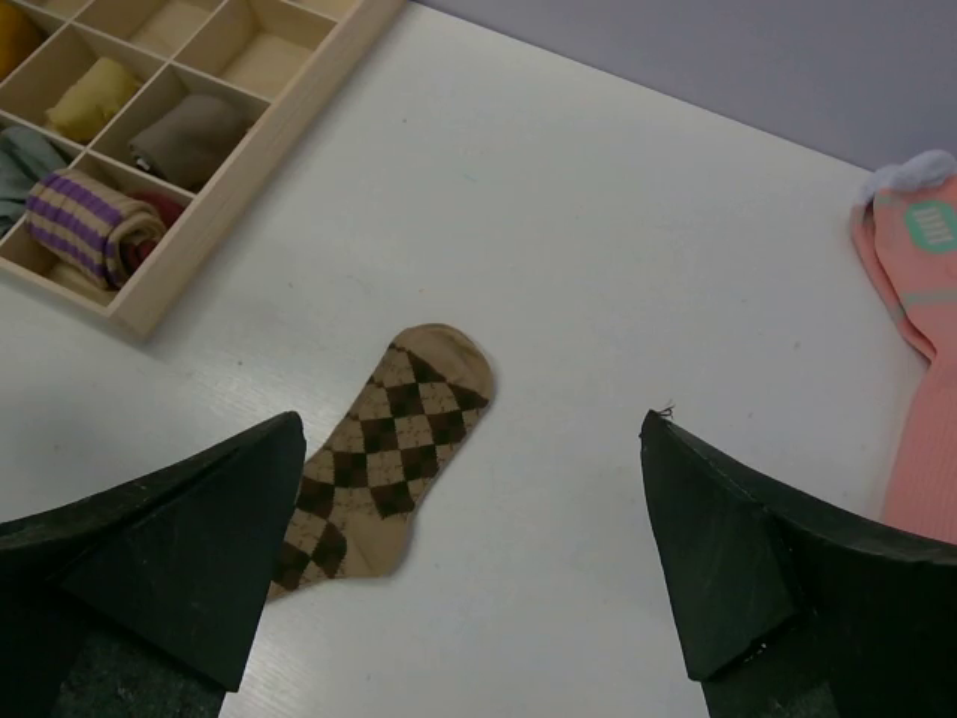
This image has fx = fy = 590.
Query: To get the fabric near (87, 223) out of the picture by the shortest sideways route, do I slide it right or left?
Result: left
Query: If the hand sits mid-frame, which side of it, left or right, has more room to spare because of the fabric near (87, 223)?
Result: right
